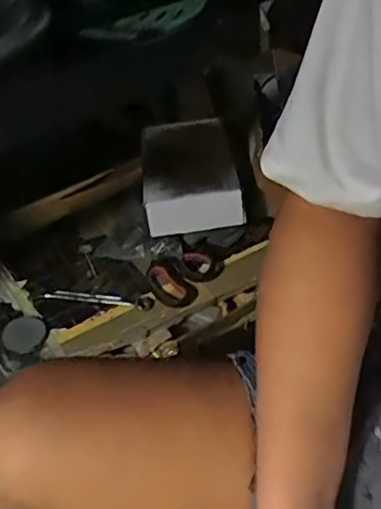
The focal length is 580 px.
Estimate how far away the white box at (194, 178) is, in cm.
81.0
